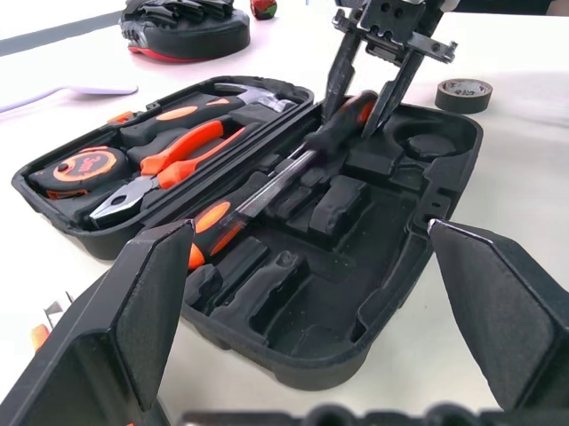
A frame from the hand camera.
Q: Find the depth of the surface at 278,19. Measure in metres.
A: 0.738m
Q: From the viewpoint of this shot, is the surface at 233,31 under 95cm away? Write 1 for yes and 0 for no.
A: 1
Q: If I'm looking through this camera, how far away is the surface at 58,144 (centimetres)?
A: 37.3cm
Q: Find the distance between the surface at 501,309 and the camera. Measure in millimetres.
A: 70mm
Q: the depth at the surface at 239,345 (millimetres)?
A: 149mm
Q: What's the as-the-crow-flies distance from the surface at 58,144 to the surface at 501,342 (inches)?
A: 16.8in
